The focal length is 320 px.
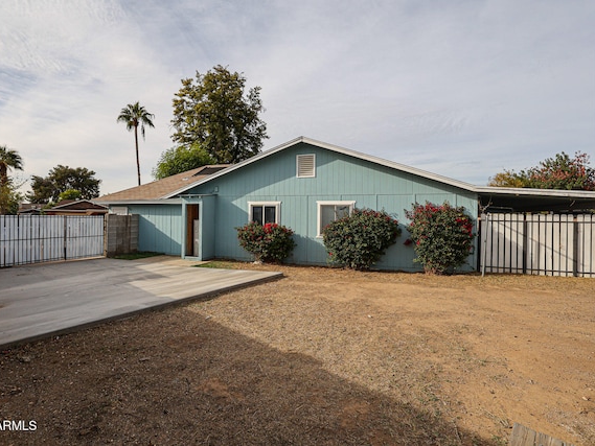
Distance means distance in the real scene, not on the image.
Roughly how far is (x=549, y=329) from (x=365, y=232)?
241 inches

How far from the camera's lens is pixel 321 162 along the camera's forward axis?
1232 centimetres

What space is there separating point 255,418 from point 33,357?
10.1 feet

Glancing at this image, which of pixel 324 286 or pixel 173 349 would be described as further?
pixel 324 286

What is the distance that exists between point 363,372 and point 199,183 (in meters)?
11.7

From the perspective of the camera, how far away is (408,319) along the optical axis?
5793mm

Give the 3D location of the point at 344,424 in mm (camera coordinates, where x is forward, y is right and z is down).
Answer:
(2667, 392, 1684)

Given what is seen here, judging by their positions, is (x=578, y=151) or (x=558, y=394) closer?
(x=558, y=394)

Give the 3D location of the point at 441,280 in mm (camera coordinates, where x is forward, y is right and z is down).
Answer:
(9633, 4344, 1726)

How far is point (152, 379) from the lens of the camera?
11.2 feet

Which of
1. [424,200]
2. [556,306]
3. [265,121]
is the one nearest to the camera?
[556,306]

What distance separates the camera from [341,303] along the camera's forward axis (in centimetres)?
689

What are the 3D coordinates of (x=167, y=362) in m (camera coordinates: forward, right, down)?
(3.83, -1.56, 1.68)

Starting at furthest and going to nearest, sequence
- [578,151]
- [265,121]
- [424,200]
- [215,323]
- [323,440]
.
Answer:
[265,121] > [578,151] > [424,200] > [215,323] > [323,440]

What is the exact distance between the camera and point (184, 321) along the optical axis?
548 cm

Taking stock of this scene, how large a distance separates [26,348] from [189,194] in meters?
10.4

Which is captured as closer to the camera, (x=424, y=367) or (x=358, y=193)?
(x=424, y=367)

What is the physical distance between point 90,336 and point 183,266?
6.79 metres

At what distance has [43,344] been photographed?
14.1 ft

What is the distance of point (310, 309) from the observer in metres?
6.35

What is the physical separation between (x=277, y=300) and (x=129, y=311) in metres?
2.92

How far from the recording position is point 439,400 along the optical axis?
3.07m

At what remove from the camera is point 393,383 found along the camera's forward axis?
3.39 m
